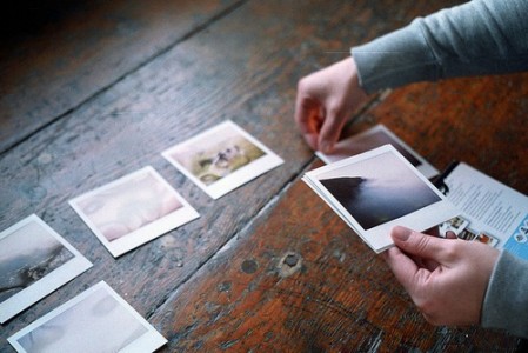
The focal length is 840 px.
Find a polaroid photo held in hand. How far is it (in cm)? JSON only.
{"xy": [380, 194], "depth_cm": 71.2}
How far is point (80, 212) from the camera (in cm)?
79.2
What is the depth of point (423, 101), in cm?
93.8
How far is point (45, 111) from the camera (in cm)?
89.4
